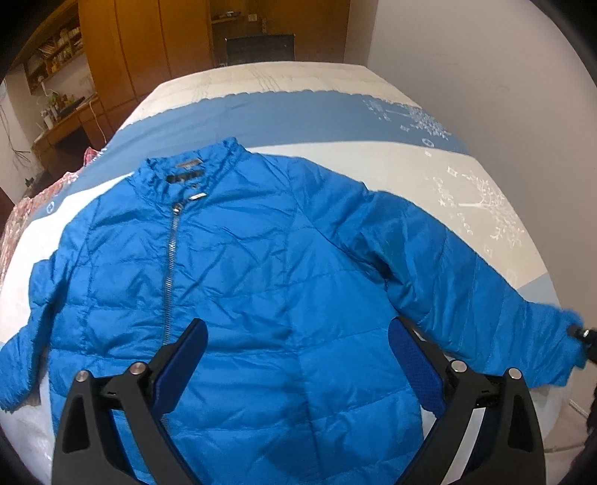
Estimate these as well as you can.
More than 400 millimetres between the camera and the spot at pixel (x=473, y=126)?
yep
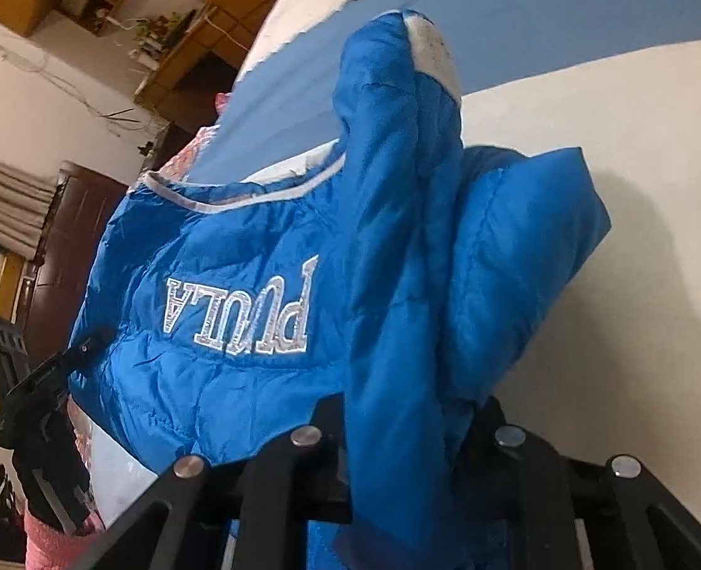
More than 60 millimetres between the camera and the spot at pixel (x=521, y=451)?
yep
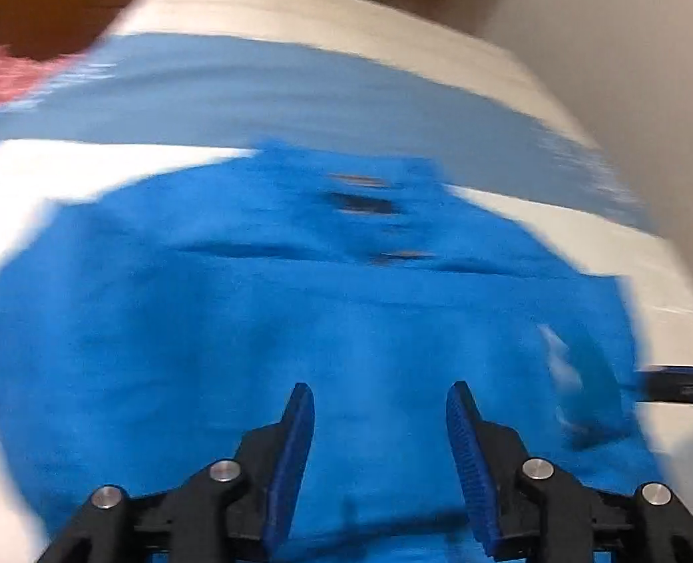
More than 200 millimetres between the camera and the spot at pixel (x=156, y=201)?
yep
